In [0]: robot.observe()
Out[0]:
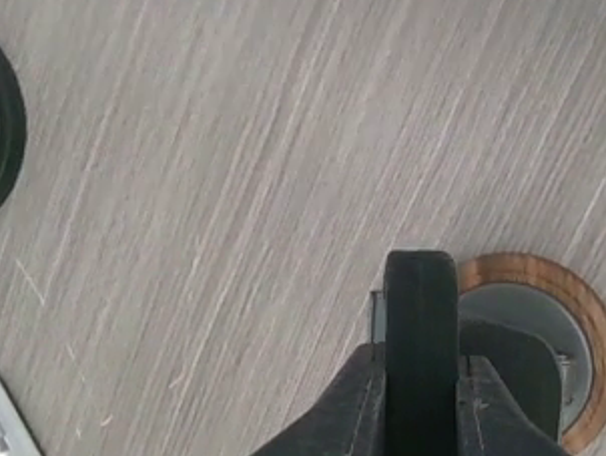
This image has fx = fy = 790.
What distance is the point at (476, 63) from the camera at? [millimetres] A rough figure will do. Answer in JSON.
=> {"result_mm": 324}
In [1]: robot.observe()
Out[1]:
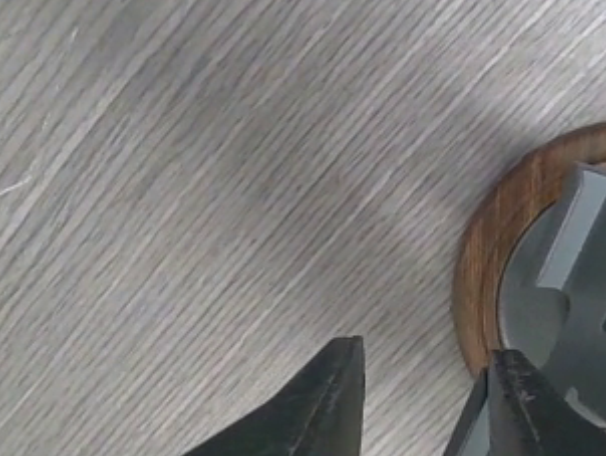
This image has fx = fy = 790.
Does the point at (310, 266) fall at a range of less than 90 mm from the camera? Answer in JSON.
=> {"result": false}
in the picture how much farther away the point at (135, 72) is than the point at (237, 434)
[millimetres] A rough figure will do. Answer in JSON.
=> {"result_mm": 108}
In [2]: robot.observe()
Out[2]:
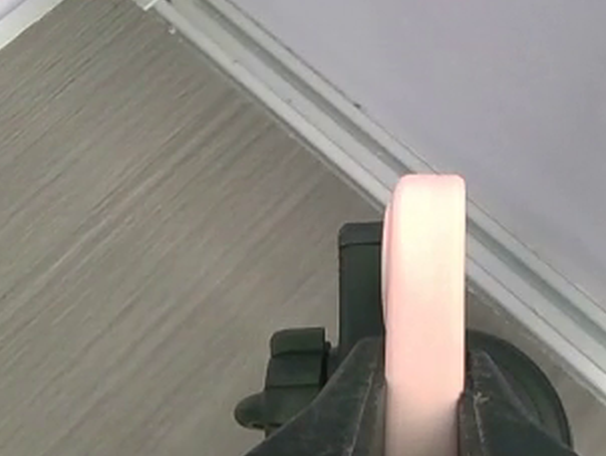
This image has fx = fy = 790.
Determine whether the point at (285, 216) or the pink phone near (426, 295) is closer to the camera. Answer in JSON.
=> {"result": "pink phone near (426, 295)"}
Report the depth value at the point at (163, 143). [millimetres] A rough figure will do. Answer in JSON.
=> {"result_mm": 512}
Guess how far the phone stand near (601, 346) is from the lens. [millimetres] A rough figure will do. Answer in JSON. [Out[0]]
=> {"result_mm": 296}
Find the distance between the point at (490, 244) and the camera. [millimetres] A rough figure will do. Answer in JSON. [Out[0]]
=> {"result_mm": 324}
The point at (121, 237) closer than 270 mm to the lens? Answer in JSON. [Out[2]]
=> {"result": false}
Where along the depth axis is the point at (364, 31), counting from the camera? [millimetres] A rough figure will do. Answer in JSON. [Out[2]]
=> {"result_mm": 432}
